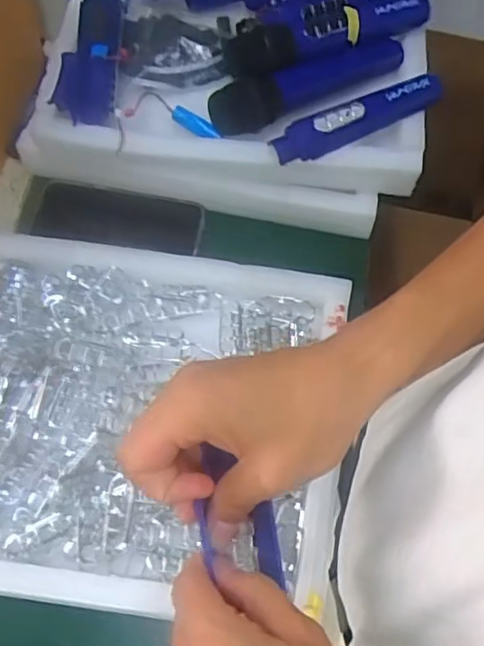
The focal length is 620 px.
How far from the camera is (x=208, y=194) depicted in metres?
0.605

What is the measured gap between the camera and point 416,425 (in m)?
0.318

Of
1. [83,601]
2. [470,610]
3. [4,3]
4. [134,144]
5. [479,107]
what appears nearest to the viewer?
[470,610]

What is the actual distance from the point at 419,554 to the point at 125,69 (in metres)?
0.501

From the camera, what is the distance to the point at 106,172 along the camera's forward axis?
59.8 cm

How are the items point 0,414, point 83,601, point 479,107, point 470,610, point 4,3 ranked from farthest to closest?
point 479,107 > point 4,3 > point 0,414 > point 83,601 > point 470,610

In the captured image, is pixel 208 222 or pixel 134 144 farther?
pixel 208 222

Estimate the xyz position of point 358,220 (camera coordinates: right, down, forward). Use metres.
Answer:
(0.111, -0.098, 0.592)

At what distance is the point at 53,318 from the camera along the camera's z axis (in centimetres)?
53.4

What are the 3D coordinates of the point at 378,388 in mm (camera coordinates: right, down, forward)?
(63, 30, 287)

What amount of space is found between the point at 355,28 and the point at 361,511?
449 millimetres

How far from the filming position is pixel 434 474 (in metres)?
0.290

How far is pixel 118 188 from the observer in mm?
620

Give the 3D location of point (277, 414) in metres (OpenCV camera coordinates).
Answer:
(0.016, 0.040, 0.276)

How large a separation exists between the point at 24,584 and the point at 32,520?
0.144ft

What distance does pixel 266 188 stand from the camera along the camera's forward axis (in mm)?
589

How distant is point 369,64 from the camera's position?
1.972 ft

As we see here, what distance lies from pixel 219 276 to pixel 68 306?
132mm

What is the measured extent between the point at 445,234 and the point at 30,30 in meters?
0.801

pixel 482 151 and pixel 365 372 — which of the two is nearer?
pixel 365 372

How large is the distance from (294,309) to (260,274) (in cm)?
4.3

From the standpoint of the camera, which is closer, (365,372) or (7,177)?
(365,372)

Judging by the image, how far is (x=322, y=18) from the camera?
23.12 inches
